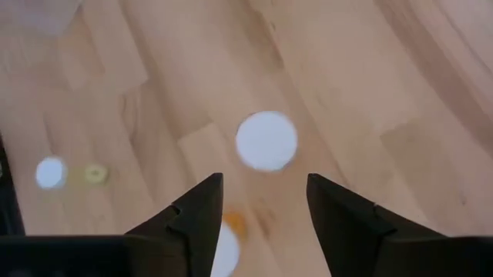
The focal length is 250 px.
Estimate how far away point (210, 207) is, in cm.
7.8
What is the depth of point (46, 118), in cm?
28.5
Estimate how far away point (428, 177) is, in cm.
21.5
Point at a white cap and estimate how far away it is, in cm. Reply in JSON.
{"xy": [51, 170], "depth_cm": 27.2}
